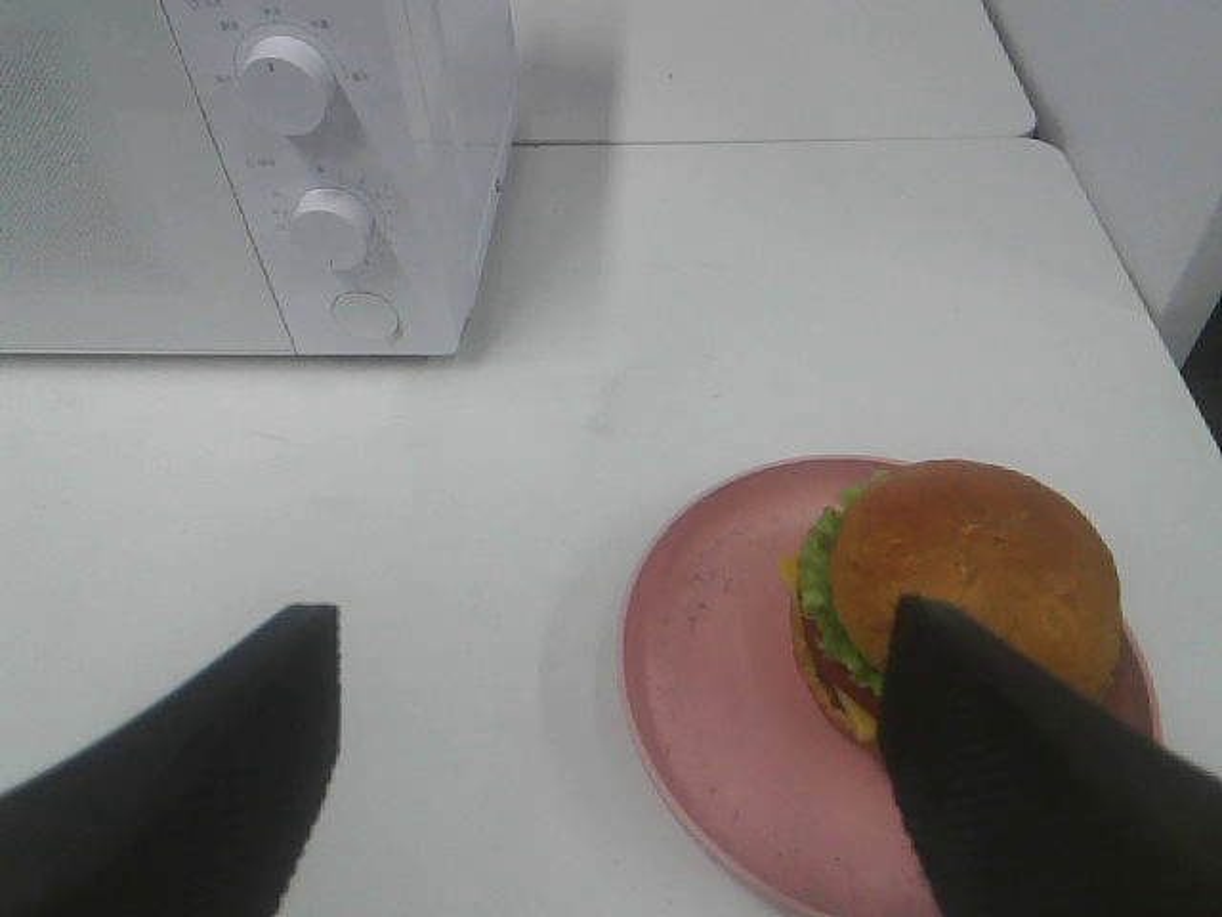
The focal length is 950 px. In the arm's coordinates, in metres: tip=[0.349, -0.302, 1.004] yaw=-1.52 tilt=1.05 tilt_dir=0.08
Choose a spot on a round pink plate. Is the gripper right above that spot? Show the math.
Round pink plate: at (718, 671)
Going straight down, the gripper lands: below the picture
Error right in the picture ~ 0.041 m
Error up in the picture ~ 0.124 m
Picture right, in the arm's axes = (cos(yaw), sin(yaw)) = (cos(-1.52), sin(-1.52)) = (0.051, -0.999)
Picture up, in the arm's axes = (-sin(yaw), cos(yaw)) = (0.999, 0.051)
Move = error right * picture right + error up * picture up = 0.041 * (0.051, -0.999) + 0.124 * (0.999, 0.051) = (0.126, -0.035) m
Target = tip + move = (0.349, -0.302) + (0.126, -0.035) = (0.475, -0.337) m
Length of the move = sqrt(0.126**2 + (-0.035)**2) = 0.131 m
Lined up (within 0.02 m)? 0.131 >= 0.02, so no
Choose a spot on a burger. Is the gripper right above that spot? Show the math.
Burger: at (965, 572)
Going straight down, the gripper lands: below the picture
Error right in the picture ~ 0.117 m
Error up in the picture ~ 0.112 m
Picture right, in the arm's axes = (cos(yaw), sin(yaw)) = (cos(-1.52), sin(-1.52)) = (0.051, -0.999)
Picture up, in the arm's axes = (-sin(yaw), cos(yaw)) = (0.999, 0.051)
Move = error right * picture right + error up * picture up = 0.117 * (0.051, -0.999) + 0.112 * (0.999, 0.051) = (0.118, -0.111) m
Target = tip + move = (0.349, -0.302) + (0.118, -0.111) = (0.467, -0.413) m
Length of the move = sqrt(0.118**2 + (-0.111)**2) = 0.162 m
Lined up (within 0.02 m)? 0.162 >= 0.02, so no
